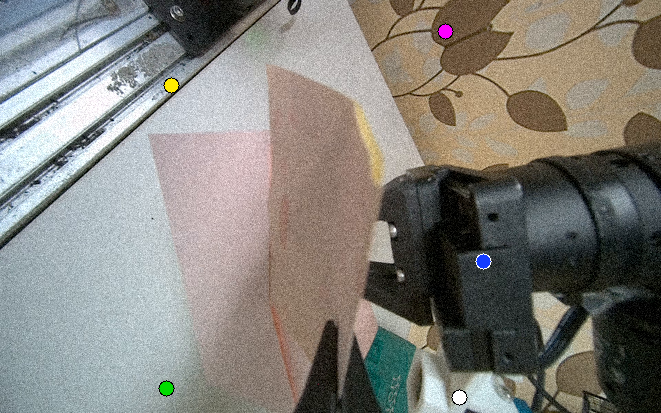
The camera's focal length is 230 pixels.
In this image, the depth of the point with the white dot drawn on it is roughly 12.3 cm.
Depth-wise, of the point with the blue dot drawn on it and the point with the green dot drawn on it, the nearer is the point with the blue dot drawn on it.
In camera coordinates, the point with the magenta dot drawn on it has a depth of 47.0 cm.
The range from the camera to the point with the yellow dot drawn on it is 25.7 cm.
